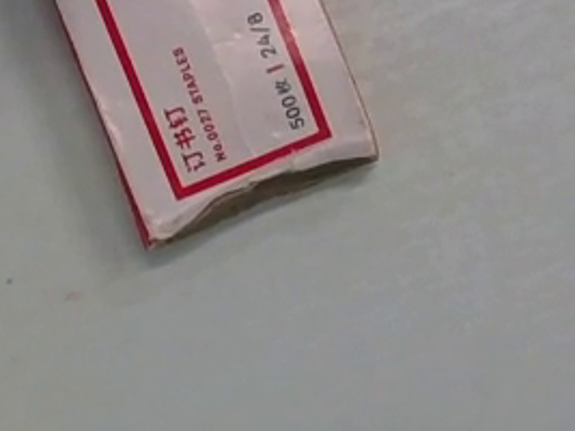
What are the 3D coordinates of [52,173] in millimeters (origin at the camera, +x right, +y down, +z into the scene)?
(-37, -7, 132)

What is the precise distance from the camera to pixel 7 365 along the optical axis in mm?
133

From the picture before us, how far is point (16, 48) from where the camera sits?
13.2 cm

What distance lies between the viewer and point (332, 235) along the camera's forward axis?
0.448 feet

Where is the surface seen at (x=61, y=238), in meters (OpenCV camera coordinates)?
(-0.036, 0.004, 0.133)

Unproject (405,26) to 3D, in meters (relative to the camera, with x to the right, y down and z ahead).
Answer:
(0.018, -0.029, 0.135)

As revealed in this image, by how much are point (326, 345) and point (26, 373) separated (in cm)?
4.9

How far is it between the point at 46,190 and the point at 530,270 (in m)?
0.080

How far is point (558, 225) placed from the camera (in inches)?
5.57

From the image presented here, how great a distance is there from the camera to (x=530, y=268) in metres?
0.142

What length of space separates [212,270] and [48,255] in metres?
0.026

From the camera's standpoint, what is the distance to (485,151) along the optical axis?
13.9cm

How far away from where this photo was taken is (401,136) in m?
0.138

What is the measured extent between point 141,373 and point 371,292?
4.0 centimetres

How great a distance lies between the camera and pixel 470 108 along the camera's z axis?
138mm

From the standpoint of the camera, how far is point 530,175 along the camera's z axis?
14.0 cm
